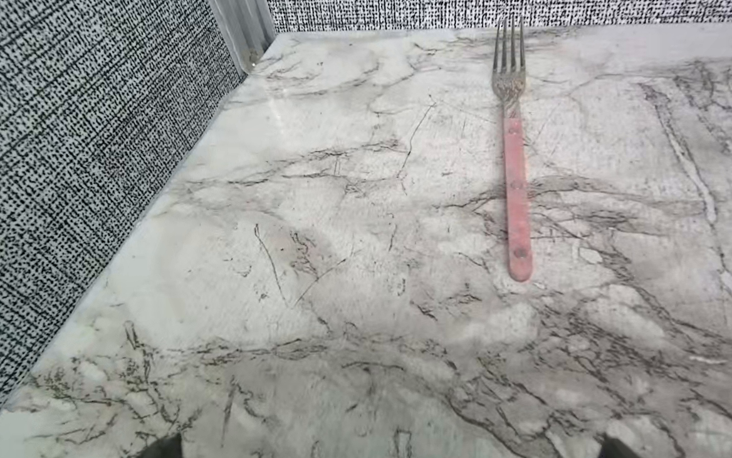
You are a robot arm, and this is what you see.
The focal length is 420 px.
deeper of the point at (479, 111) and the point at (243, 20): the point at (243, 20)
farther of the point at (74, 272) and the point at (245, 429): the point at (74, 272)
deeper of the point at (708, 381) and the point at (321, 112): the point at (321, 112)
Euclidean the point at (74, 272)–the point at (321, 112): 21.1 centimeters
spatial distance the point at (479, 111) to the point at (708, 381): 19.6 centimeters
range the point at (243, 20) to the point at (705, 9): 41.4 centimeters
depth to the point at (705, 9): 33.7 centimeters
